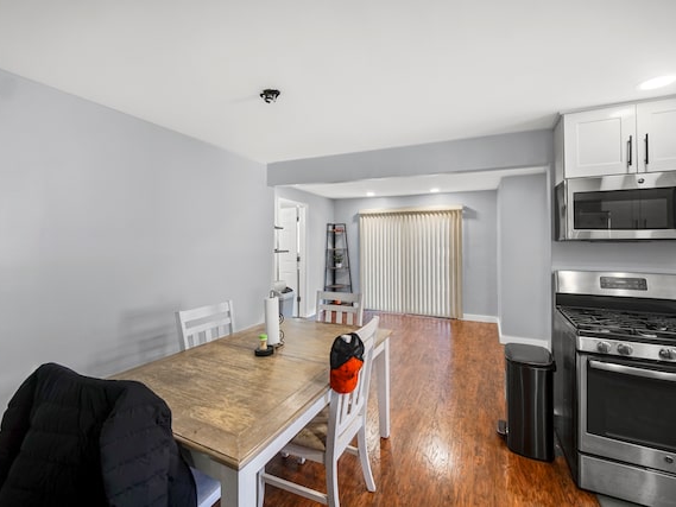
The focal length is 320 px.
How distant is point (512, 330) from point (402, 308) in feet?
7.13

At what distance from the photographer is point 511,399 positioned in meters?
2.11

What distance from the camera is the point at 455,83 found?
190 cm

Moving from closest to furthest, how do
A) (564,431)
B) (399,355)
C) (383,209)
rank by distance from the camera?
(564,431), (399,355), (383,209)

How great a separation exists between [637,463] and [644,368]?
509 mm

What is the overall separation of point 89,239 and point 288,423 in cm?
195

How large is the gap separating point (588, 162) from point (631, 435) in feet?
5.53

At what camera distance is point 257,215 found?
372 cm

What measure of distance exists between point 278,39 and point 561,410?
2.77 meters

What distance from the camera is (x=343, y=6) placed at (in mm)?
1281

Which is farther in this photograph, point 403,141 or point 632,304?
point 403,141

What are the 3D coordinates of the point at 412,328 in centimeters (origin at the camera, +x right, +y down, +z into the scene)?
(121, 121, 516)

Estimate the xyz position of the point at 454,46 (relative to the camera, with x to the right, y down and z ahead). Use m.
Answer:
(0.56, -1.00, 1.53)

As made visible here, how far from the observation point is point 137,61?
171 centimetres

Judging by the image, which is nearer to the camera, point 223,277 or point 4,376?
point 4,376

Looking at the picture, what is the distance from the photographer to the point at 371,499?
175 cm

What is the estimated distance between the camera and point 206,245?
3085 mm

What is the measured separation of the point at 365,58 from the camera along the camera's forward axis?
1.65 metres

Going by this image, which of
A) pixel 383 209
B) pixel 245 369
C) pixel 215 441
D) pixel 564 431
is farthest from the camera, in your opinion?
pixel 383 209

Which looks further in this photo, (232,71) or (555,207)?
(555,207)

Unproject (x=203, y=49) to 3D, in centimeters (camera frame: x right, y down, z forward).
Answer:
(-66, -100, 159)

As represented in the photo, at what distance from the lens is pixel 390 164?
10.3ft

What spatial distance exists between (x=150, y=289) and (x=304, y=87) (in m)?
1.93
